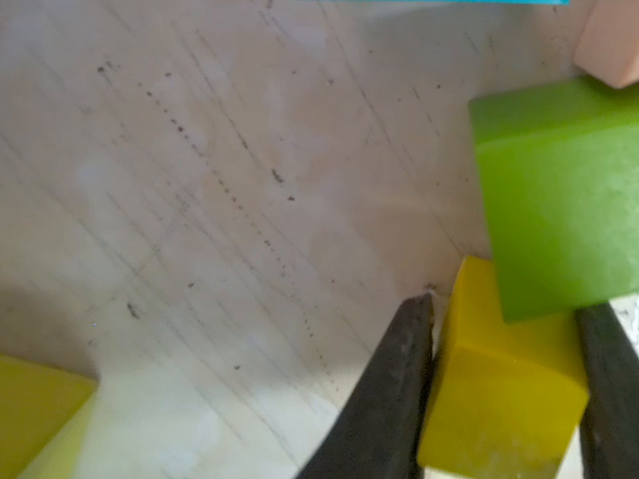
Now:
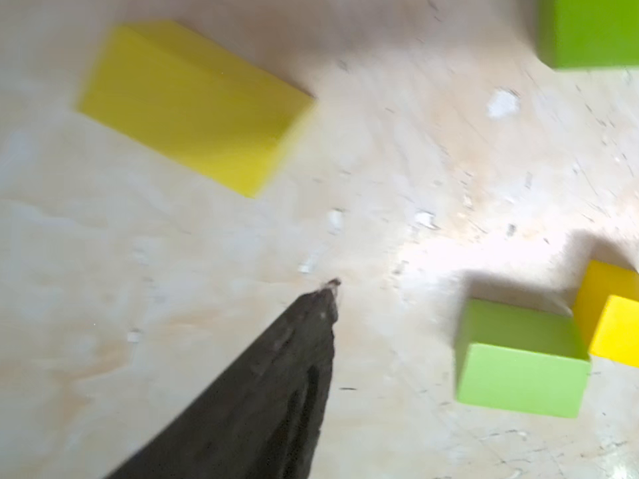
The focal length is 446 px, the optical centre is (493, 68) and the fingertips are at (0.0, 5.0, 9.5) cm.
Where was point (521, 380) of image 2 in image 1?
out of view
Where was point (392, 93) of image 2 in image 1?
[235, 338]
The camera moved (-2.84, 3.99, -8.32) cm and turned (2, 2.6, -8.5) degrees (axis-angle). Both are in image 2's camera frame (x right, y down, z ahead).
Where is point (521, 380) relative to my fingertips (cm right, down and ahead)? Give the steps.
Match in image 1: out of view, so can't triangulate
Depth by eye ~ 17.2 cm
Right of the camera ~ 1.1 cm
Down from the camera ~ 11.3 cm
Offset = (right, down, depth) - fingertips = (1.1, 11.3, 17.2) - (0.0, 5.0, 9.5) = (1.1, 6.3, 7.7) cm
If I closed now, would that point be between the fingertips? no
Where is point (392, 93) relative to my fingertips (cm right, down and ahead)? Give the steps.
Match in image 1: (235, 338)
Lens distortion: small
With the camera's turn undone = (235, 338) rotated by (-2, -2.6, 8.5) degrees = (161, 323)
Parallax in x = 161 - 392 = -231 px
Pixels from centre = 161 - 493 = -332 px
Depth = (focal length * move right - pixels from centre * move ahead) / parallax = (446 * (-2.84) - (-332) * (-8.32)) / (-231) = (-1266.64 - 2762.24) / (-231) = -4028.88 / (-231) = 17.4 cm
Right of the camera = (x - centre x) * depth / focal length = (392 - 493) * 17.4 / 446 = -3.9 cm
Down from the camera = (y - centre y) * depth / focal length = (93 - 68) * 17.4 / 446 = 1.0 cm
Offset = (right, down, depth) - fingertips = (-3.9, 1.0, 17.4) - (0.0, 5.0, 9.5) = (-3.9, -4.0, 7.9) cm
If I closed now, would that point be between the fingertips? no
